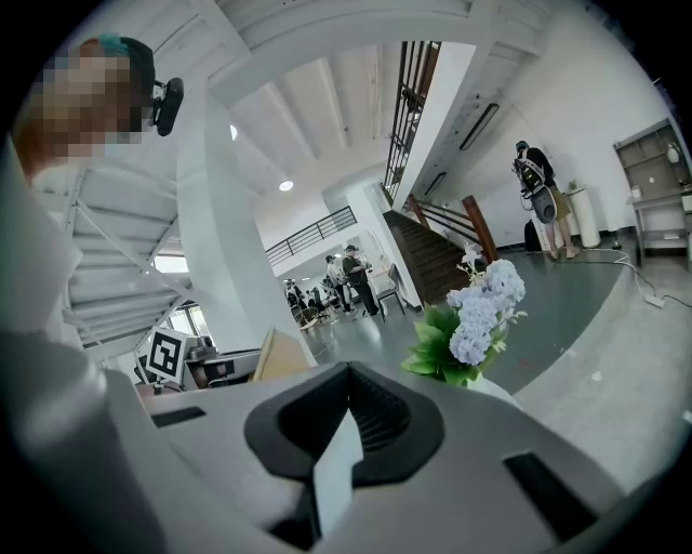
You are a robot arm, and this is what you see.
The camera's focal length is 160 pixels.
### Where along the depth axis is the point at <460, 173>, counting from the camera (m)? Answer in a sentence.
The distance between the lens and the point at <460, 173> is 3.09 m.

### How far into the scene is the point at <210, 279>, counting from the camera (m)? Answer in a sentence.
As far as I can tell, the point at <210, 279> is 0.45 m from the camera.

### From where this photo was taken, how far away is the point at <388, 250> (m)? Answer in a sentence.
The point at <388, 250> appears at a camera distance of 2.46 m.

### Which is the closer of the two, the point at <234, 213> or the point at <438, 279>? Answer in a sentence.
Between the point at <234, 213> and the point at <438, 279>, the lens is nearest to the point at <234, 213>.

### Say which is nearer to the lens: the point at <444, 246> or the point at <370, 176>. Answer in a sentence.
Of the point at <444, 246> and the point at <370, 176>, the camera is closer to the point at <444, 246>.

